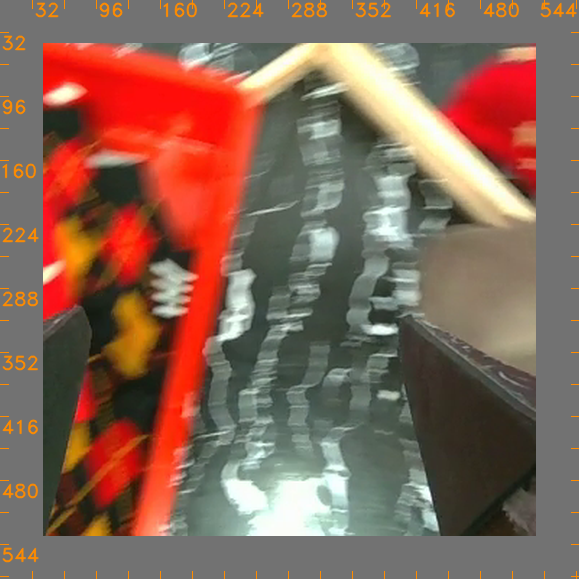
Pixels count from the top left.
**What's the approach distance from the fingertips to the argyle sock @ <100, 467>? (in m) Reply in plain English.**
Only counting the approach direction, the argyle sock @ <100, 467> is forward of the fingertip plane by 0.040 m.

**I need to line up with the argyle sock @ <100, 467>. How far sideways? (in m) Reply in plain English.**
To line the gripper up with the argyle sock @ <100, 467>, it needs to move 0.091 m to the left.

